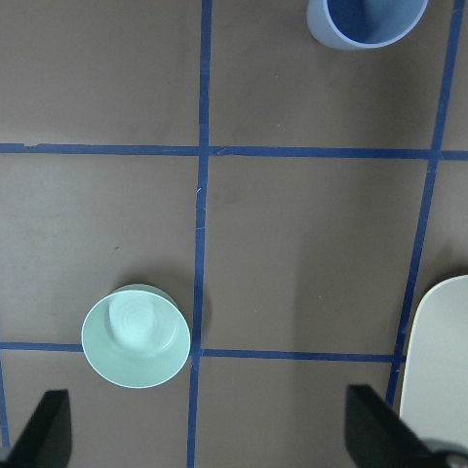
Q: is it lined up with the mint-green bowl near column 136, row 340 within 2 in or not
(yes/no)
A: no
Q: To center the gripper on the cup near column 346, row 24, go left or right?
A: right
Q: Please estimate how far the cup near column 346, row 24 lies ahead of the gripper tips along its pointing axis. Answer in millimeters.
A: 291 mm
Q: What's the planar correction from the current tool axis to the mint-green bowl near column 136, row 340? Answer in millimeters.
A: left 57 mm, then down 106 mm
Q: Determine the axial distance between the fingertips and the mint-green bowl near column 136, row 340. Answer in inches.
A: 14.5 in
